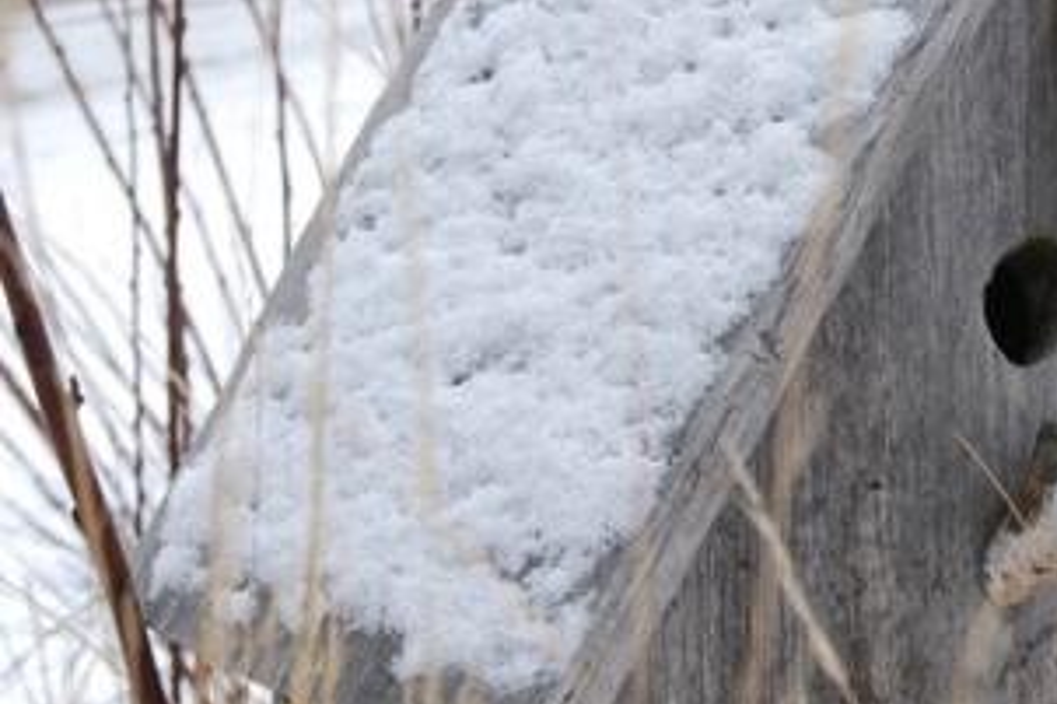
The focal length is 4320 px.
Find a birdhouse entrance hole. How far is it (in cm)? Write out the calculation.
Location: (1030, 299)
Edge pixels: (1013, 362), (1044, 236)
Apparent size = √((1044 − 1013)² + (362 − 236)²) = 130 px
Actual size ≈ 3.7 cm
Distance from the camera = focal length × actual size ÷ apparent size = 4320 × 3.7 ÷ 130 = 123.0 cm
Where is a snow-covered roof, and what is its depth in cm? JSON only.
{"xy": [603, 236], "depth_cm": 115.8}
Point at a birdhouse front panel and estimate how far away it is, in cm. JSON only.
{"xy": [985, 429], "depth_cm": 120.3}
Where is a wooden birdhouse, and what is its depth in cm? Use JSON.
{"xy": [761, 394], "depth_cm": 111.1}
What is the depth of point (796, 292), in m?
1.115
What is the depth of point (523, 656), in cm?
109.1
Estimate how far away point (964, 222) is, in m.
1.189
